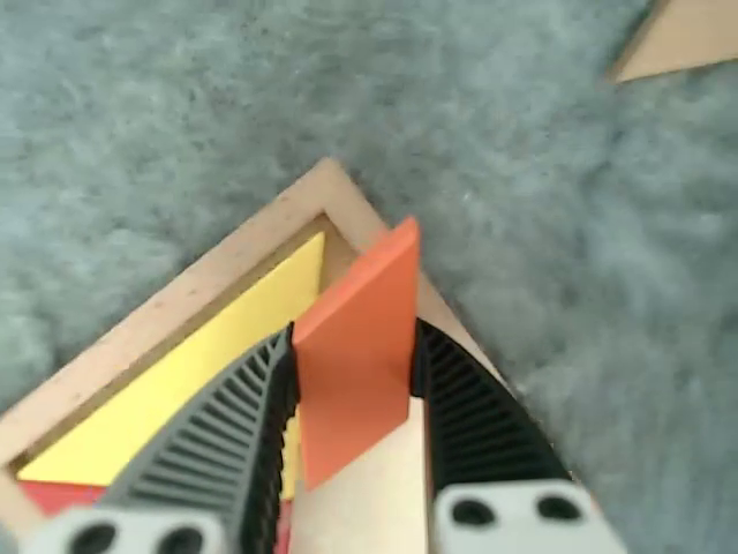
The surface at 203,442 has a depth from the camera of 9.0cm.
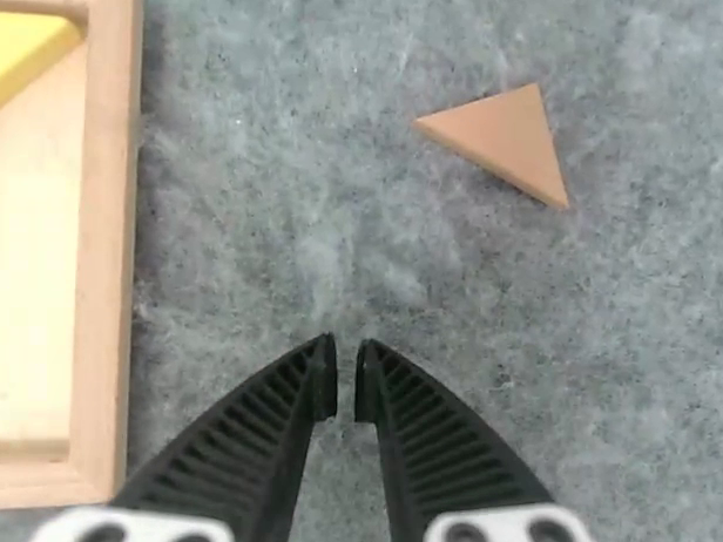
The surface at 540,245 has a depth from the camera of 14.8cm.
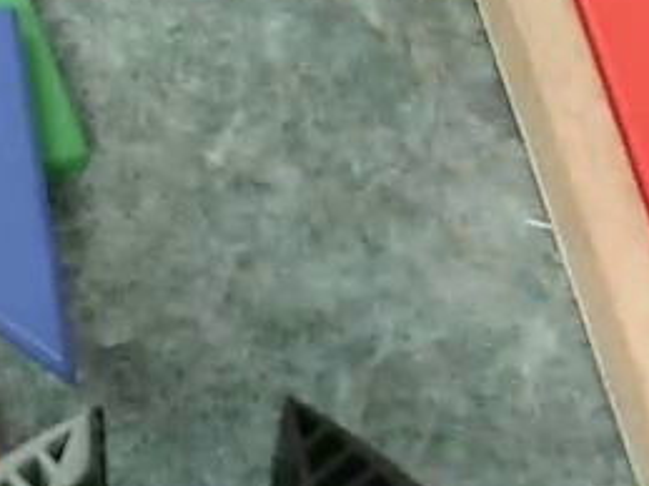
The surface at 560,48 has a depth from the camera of 15.6cm.
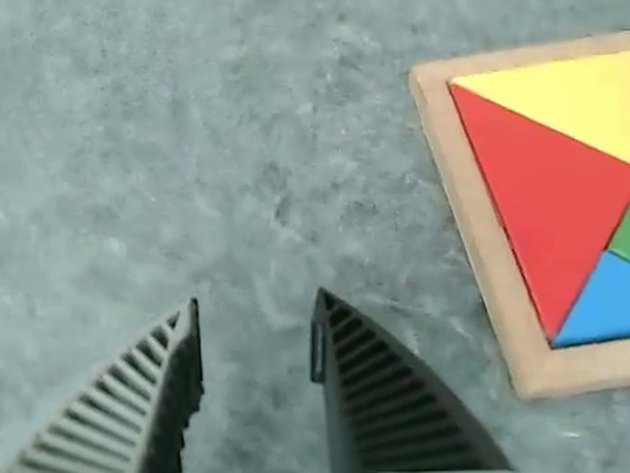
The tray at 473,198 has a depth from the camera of 19.6cm.
